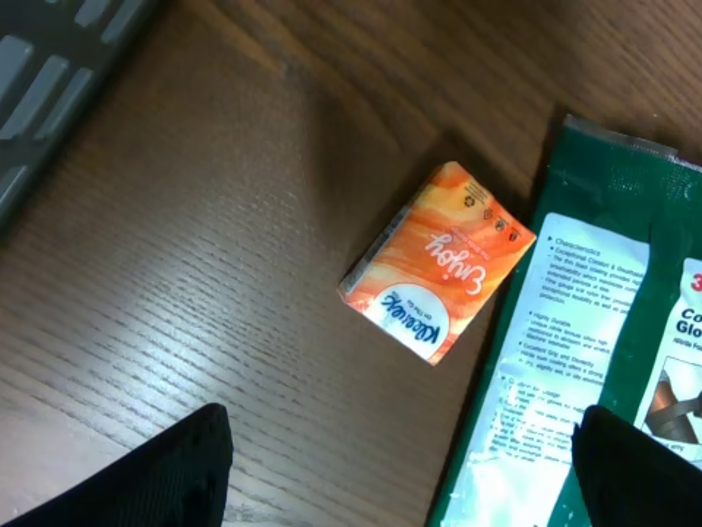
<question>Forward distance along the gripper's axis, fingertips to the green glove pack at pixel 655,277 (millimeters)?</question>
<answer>Roughly 124 mm</answer>
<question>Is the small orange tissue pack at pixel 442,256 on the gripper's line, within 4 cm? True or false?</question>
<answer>True</answer>
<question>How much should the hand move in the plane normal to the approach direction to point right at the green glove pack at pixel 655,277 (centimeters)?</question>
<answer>Right 12.0 cm, then down 3.0 cm</answer>
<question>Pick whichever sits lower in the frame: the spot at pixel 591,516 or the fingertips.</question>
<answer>The spot at pixel 591,516</answer>
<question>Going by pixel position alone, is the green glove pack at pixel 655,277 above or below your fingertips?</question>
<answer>Above</answer>
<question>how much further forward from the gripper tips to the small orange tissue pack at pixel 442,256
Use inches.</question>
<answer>Roughly 4.4 in</answer>
